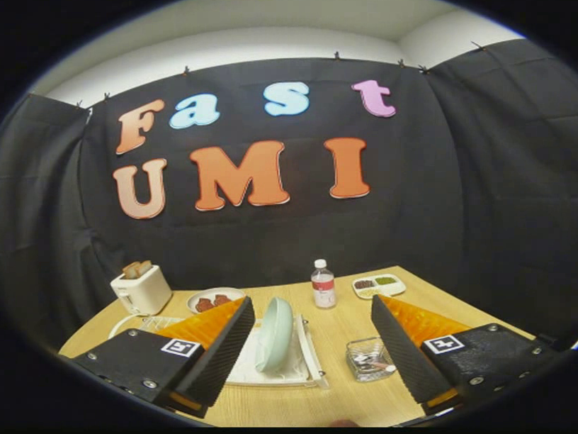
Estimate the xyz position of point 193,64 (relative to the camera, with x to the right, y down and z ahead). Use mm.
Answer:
(-454, -791, 766)

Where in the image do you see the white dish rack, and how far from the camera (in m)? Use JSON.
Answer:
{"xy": [309, 356], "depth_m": 0.270}

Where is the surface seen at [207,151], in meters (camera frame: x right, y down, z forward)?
(-0.289, -0.262, 0.748)

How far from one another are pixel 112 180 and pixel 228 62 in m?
0.753

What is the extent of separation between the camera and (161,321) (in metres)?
0.467

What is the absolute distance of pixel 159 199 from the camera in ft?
2.504

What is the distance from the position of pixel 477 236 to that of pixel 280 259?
823mm

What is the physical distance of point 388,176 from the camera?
78.3 cm

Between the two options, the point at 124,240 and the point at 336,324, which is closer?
the point at 336,324

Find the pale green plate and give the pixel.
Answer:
[275, 333]

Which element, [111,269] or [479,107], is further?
[111,269]

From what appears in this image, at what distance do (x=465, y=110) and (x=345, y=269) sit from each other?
92.2 cm

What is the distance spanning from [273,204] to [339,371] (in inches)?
23.65

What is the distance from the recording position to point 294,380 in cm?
31.5

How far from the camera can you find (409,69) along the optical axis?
738 mm

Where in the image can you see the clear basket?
(370, 359)

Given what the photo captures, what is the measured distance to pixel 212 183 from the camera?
2.502 ft

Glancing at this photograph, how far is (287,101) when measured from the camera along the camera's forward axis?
0.739 metres

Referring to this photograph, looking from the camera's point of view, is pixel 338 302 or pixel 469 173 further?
pixel 469 173

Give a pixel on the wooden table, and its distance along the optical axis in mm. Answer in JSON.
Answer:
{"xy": [341, 338], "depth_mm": 441}

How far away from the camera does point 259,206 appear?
2.551 ft
